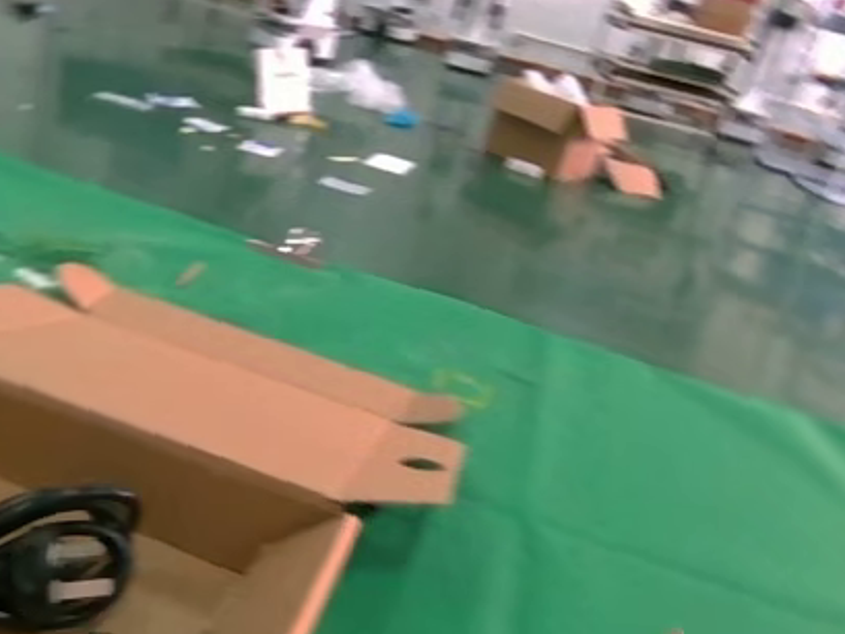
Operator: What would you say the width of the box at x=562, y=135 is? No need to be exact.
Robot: 37 centimeters
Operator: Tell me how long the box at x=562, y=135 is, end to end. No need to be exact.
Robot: 59 centimeters
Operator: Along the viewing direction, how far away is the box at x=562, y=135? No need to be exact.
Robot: 398 centimeters
